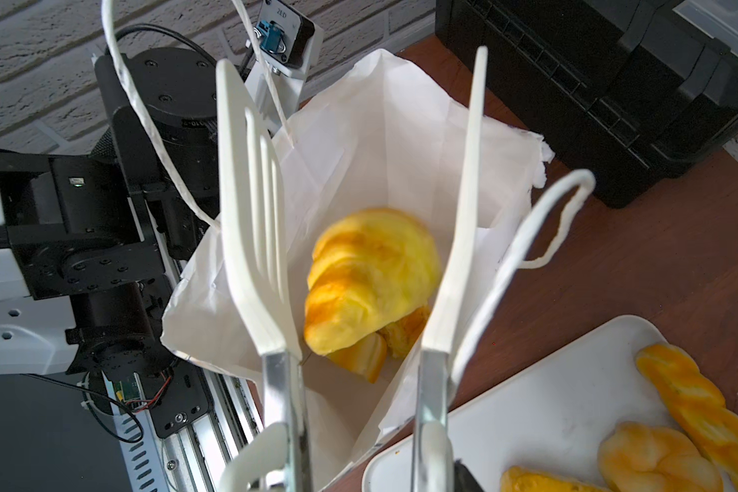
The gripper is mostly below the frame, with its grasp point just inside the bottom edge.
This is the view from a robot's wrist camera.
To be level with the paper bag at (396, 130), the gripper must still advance 19 cm.
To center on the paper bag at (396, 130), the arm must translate right.
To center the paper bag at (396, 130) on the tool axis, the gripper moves 2 cm right and 8 cm up.
